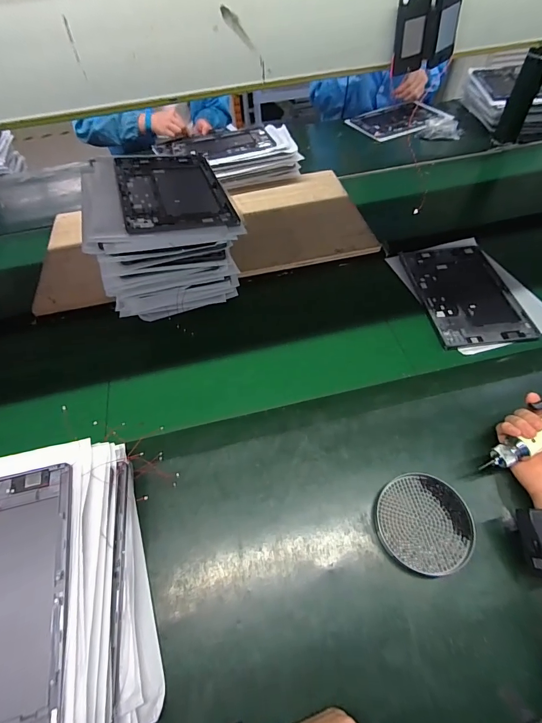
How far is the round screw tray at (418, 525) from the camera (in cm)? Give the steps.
Edge pixels: (424, 473), (424, 576)
Physical size ≈ 13.1 cm
Apparent size = 576 - 473 = 103 px
Focal length ≈ 350 px
Depth = focal length · physical size / apparent size = 350 · 13.1 / 103 = 44.5 cm
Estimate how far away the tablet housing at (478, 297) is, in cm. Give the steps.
Edge pixels: (399, 255), (539, 337)
Physical size ≈ 30.9 cm
Apparent size = √((539 - 399)² + (337 - 255)²) = 162 px
Depth = focal length · physical size / apparent size = 350 · 30.9 / 162 = 66.8 cm
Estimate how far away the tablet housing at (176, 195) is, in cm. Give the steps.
Edge pixels: (120, 204), (228, 196)
Physical size ≈ 18.9 cm
Apparent size = √((228 - 120)² + (204 - 196)²) = 108 px
Depth = focal length · physical size / apparent size = 350 · 18.9 / 108 = 61.2 cm
